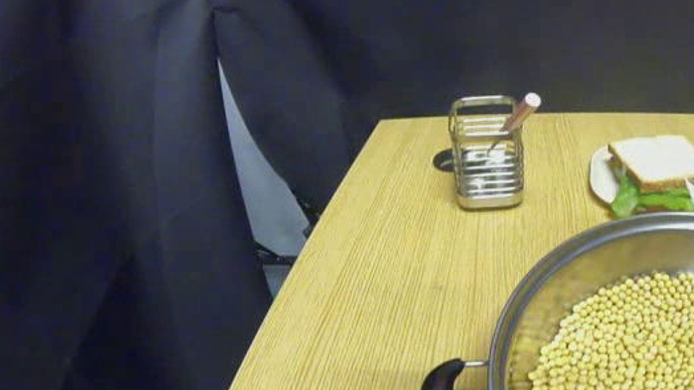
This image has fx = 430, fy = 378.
Need depth of the spot at (405, 163) from the camera. Answer: 58.4 centimeters
Checking: how far is the spot at (462, 175) from my camera right now? Answer: 45.6 centimeters
Is the spot at (490, 45) more distant from the camera than 30 centimeters? Return a boolean. Answer: true
Give the depth of the spot at (642, 224) relative to the camera. Answer: 26.3 centimeters
what is distance between the spot at (405, 163) and the spot at (130, 70) Answer: 51.9 centimeters
Camera-to-spot at (130, 70) range? Answer: 65.5 centimeters
Is the spot at (441, 13) nearer to the point the photo was taken from than the spot at (518, 365)? Return a boolean. Answer: false
Based on this photo, what's the distance between the spot at (462, 175) and the spot at (441, 13)? Answer: 39.8 centimeters
